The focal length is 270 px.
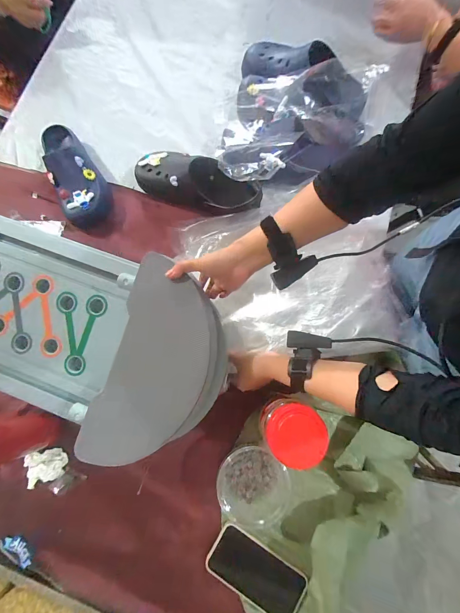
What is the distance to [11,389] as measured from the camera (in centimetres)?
47.3

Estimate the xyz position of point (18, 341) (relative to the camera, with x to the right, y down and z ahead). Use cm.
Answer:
(-36.9, 6.1, 47.5)

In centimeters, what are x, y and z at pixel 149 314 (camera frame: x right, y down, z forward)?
(-12.5, 1.2, 42.5)

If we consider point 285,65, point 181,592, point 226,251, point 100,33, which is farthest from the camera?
point 100,33

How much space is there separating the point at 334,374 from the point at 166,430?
25.8 centimetres

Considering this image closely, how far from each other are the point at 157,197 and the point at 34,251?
0.263 metres

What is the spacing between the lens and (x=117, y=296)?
1.524 ft

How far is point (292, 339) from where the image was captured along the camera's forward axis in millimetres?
442

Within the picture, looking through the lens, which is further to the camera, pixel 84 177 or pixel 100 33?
pixel 100 33

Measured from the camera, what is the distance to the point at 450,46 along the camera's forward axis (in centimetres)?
57.7

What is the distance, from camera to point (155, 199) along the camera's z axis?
1.981ft

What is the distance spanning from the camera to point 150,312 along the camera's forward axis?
0.424m

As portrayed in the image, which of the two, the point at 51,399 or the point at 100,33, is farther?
the point at 100,33

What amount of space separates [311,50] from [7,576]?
3.642 ft

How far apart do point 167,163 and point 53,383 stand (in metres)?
0.479

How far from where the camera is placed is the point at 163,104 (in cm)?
66.6

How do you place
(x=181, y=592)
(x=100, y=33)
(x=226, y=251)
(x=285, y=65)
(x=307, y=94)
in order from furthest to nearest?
1. (x=100, y=33)
2. (x=285, y=65)
3. (x=307, y=94)
4. (x=181, y=592)
5. (x=226, y=251)

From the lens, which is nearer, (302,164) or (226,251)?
(226,251)

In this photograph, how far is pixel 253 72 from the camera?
0.618m

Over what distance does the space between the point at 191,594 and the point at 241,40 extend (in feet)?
3.953

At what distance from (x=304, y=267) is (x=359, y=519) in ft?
1.462

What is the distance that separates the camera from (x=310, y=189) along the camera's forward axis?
1.143 feet

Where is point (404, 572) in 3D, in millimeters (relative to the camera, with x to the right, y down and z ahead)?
(631, 962, 985)
